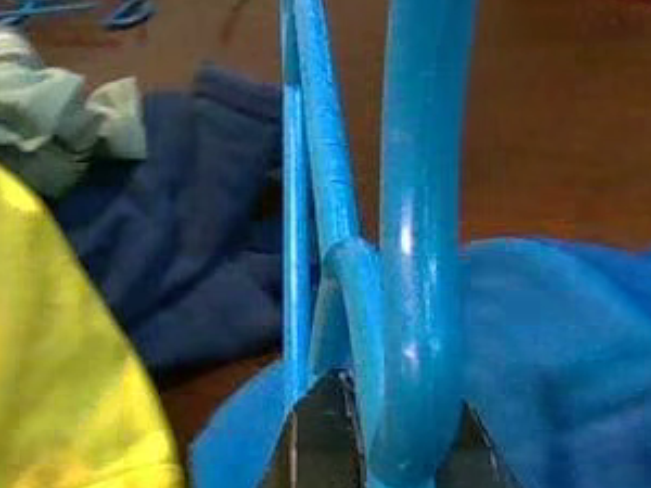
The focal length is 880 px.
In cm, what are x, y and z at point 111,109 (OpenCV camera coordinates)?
(-8.9, -5.6, 36.6)

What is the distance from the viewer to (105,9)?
0.72 metres

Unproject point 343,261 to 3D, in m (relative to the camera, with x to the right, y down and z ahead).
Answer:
(0.002, 0.002, 0.092)

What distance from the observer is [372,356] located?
76mm

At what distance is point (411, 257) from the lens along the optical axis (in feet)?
0.23

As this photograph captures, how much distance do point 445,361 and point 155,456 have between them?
0.669ft

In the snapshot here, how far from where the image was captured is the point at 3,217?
0.823 ft

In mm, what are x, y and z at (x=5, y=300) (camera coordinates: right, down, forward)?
(-89, 16, 240)

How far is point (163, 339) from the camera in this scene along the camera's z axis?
0.31 m

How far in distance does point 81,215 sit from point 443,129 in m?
0.29

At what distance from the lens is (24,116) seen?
332 millimetres

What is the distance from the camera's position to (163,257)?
1.093ft

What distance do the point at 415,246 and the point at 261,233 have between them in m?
0.28

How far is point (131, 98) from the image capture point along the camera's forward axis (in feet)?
1.23

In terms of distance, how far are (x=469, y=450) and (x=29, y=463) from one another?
183 millimetres

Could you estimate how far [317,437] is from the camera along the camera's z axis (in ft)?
0.28

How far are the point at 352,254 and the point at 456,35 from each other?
0.03 m
